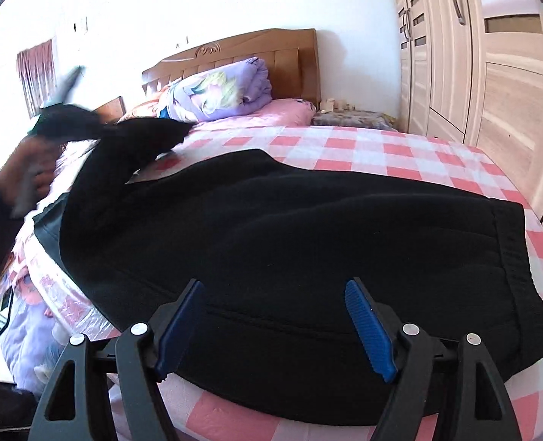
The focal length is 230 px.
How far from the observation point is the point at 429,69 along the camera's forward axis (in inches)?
26.12

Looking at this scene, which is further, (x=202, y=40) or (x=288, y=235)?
(x=202, y=40)

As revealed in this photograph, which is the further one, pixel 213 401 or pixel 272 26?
pixel 272 26

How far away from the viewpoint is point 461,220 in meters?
0.187

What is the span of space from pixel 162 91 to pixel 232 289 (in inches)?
78.84

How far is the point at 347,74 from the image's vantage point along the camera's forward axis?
1421 millimetres

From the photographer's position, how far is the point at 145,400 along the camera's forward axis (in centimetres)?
3.9

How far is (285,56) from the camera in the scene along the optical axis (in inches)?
54.09

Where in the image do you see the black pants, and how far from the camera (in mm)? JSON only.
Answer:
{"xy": [281, 230], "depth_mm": 224}

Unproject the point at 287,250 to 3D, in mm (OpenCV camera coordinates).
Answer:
(14, 26, 206)

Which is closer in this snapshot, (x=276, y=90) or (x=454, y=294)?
(x=454, y=294)

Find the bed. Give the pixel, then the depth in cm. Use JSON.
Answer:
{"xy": [406, 154], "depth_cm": 37.3}

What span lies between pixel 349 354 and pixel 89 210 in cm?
38.0

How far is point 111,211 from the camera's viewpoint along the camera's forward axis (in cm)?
29.8

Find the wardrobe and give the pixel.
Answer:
[501, 67]

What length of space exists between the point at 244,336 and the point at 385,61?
72.81 inches

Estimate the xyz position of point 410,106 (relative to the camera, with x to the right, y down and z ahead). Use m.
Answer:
(0.819, -0.677, 1.075)

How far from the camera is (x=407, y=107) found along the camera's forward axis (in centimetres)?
113.0

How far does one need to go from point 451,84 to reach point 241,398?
0.910 meters

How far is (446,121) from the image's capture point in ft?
1.922
